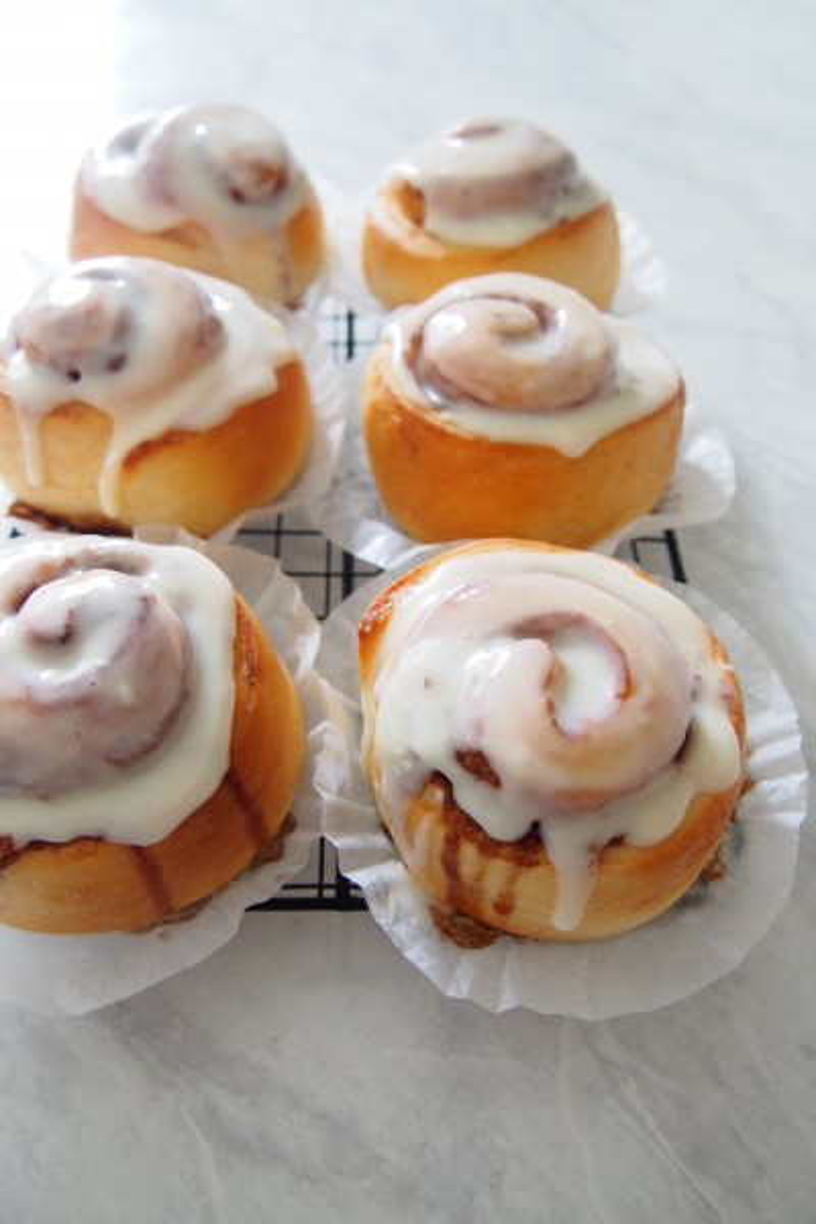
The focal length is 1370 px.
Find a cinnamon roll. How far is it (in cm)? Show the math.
Location: (547, 737)
Edge pixels: (421, 566), (674, 900)
Span in pixels = √((674 - 421)² + (900 - 566)²) = 419 px
Real span ≈ 8.9 cm
Distance from the camera = focal length · real span / span in pixels = 1370 · 8.9 / 419 = 29.1 cm
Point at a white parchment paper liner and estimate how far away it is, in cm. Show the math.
Location: (596, 961)
Edge pixels: (327, 835), (792, 880)
Span in pixels = √((792 - 327)² + (880 - 835)²) = 467 px
Real span ≈ 10.7 cm
Distance from the camera = focal length · real span / span in pixels = 1370 · 10.7 / 467 = 31.4 cm
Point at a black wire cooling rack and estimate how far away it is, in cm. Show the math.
Location: (349, 574)
Edge pixels: (319, 904), (374, 323)
Span in pixels = √((374 - 319)² + (904 - 323)²) = 584 px
Real span ≈ 16.8 cm
Distance from the camera = focal length · real span / span in pixels = 1370 · 16.8 / 584 = 39.4 cm
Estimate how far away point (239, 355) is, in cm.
36.6
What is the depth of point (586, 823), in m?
0.285
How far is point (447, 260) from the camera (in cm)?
41.4
